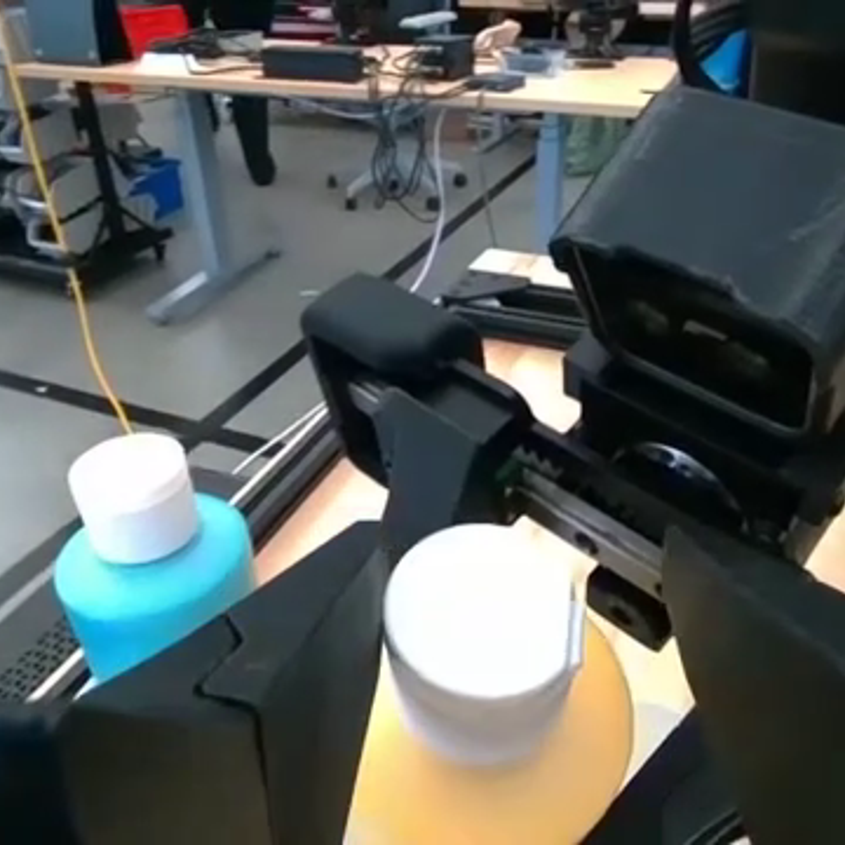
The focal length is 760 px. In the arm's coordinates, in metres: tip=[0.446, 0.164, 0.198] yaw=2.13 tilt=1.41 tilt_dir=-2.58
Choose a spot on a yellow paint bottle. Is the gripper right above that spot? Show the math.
Yellow paint bottle: at (480, 707)
Going straight down, the gripper lands at: (531, 561)
Error right in the picture ≈ -0.008 m
Error up in the picture ≈ -0.020 m
Picture right, in the arm's axes = (cos(yaw), sin(yaw)) = (cos(2.13), sin(2.13)) = (-0.531, 0.848)
Picture up, in the arm's axes = (-sin(yaw), cos(yaw)) = (-0.848, -0.531)
Move = error right × picture right + error up × picture up = -0.008 × (-0.531, 0.848) + (-0.020) × (-0.848, -0.531) = (0.021, 0.004) m
New position = tip + move = (0.446, 0.164) + (0.021, 0.004) = (0.467, 0.168) m
Length of the move = √(0.021² + 0.004²) = 0.021 m
Lined up (within 0.02 m)? 0.021 ≥ 0.02, so no
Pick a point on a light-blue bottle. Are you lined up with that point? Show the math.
Light-blue bottle: at (153, 564)
Going straight down, the gripper lands at: (531, 561)
Error right in the picture ≈ -0.088 m
Error up in the picture ≈ 0.065 m
Picture right, in the arm's axes = (cos(yaw), sin(yaw)) = (cos(2.13), sin(2.13)) = (-0.531, 0.848)
Picture up, in the arm's axes = (-sin(yaw), cos(yaw)) = (-0.848, -0.531)
Move = error right × picture right + error up × picture up = -0.088 × (-0.531, 0.848) + 0.065 × (-0.848, -0.531) = (-0.008, -0.109) m
New position = tip + move = (0.446, 0.164) + (-0.008, -0.109) = (0.438, 0.055) m
Length of the move = √((-0.008)² + (-0.109)²) = 0.109 m
Lined up (within 0.02 m)? 0.109 ≥ 0.02, so no
